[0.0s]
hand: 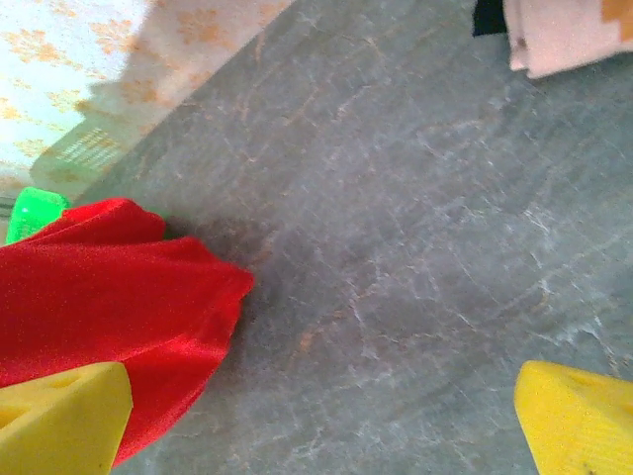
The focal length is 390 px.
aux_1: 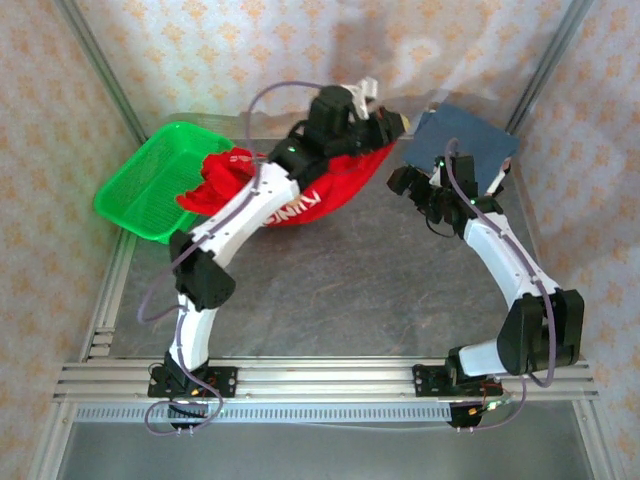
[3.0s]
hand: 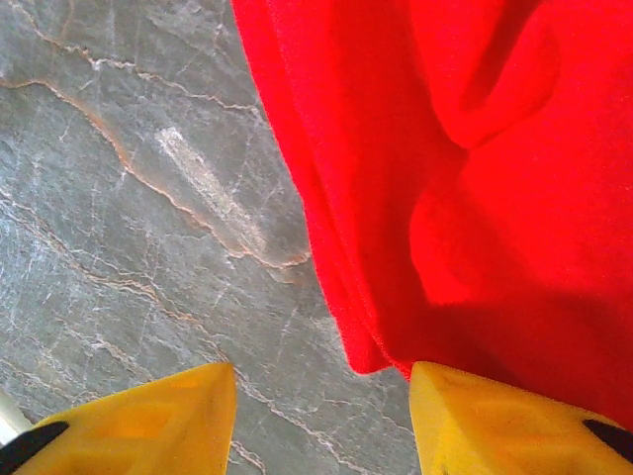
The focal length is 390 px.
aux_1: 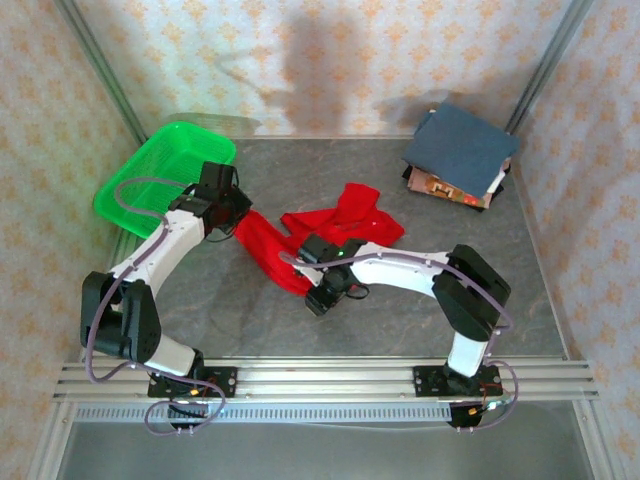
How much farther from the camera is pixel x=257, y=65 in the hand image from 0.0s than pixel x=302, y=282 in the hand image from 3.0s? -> 31.1 cm
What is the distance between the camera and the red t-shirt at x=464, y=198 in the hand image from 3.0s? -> around 9.9 cm
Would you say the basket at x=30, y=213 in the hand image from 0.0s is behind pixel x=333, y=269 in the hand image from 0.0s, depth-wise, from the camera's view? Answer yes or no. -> yes
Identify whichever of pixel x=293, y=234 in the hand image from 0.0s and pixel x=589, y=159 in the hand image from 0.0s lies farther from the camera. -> pixel x=293, y=234 in the hand image from 0.0s
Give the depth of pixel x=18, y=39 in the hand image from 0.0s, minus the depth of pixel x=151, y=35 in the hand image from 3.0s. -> 31.6 cm
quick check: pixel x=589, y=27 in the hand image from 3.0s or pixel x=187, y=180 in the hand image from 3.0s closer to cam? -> pixel x=589, y=27 in the hand image from 3.0s
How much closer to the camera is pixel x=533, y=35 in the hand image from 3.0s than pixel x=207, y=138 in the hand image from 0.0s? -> 38.7 cm
